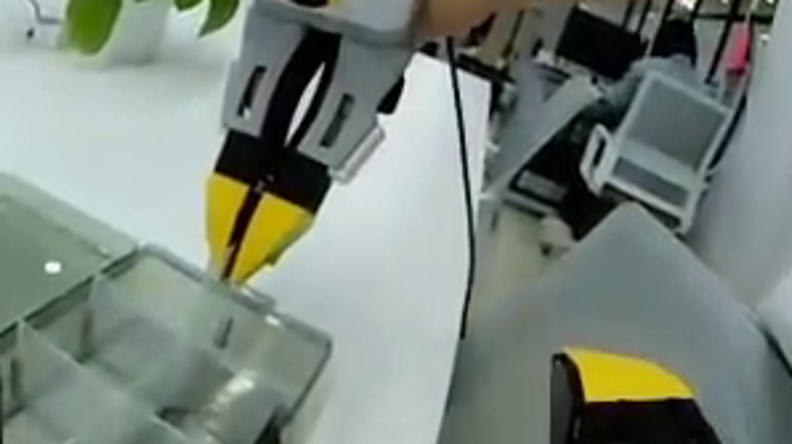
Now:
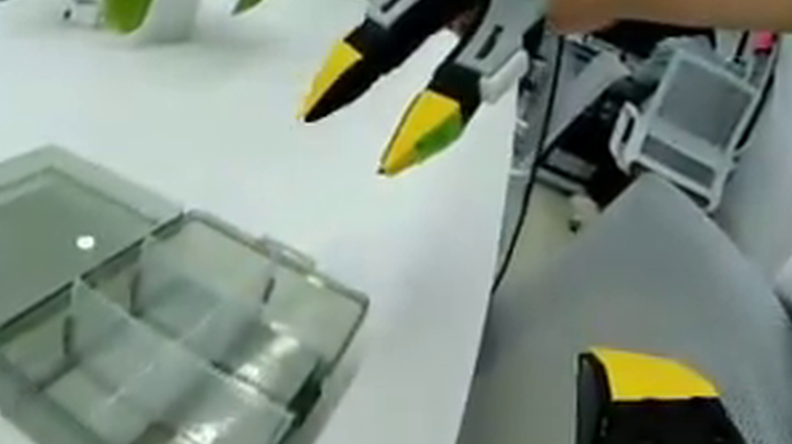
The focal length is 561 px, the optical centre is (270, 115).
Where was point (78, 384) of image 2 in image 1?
[24, 430]
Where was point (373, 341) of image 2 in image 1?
[336, 384]
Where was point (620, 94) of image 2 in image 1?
[591, 116]
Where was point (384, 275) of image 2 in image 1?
[347, 312]
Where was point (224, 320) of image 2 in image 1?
[177, 364]
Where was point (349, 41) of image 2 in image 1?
moved
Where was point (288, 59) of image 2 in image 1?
hidden
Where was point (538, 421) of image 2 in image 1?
out of view
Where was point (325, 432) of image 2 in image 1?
out of view
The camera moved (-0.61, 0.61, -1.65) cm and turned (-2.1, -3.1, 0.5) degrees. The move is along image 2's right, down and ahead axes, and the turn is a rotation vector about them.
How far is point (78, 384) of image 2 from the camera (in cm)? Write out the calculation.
Match in image 1: (24, 430)
Lens distortion: too large to triangulate
Depth ≈ 23.0 cm
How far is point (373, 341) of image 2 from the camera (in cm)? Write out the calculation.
Match in image 1: (336, 384)
Lens distortion: too large to triangulate
Depth ≈ 32.1 cm
